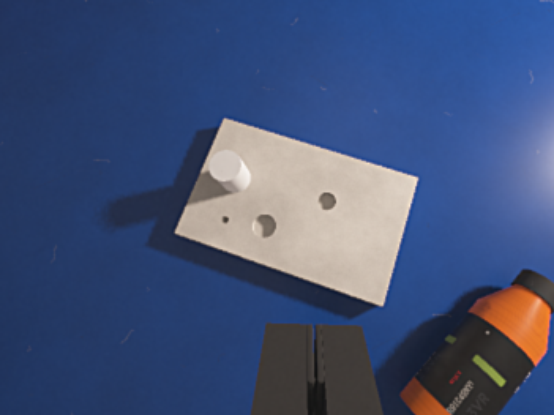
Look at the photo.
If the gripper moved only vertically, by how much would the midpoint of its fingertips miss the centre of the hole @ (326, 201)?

about 8.2 cm

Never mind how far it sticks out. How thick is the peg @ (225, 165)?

about 2.3 cm

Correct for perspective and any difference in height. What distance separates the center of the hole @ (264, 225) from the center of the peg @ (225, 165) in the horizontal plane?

about 4.6 cm

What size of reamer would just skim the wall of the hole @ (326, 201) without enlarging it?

about 1.5 cm

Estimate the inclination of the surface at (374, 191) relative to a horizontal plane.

about 0 degrees

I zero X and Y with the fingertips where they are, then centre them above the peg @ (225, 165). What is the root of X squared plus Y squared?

about 12.0 cm

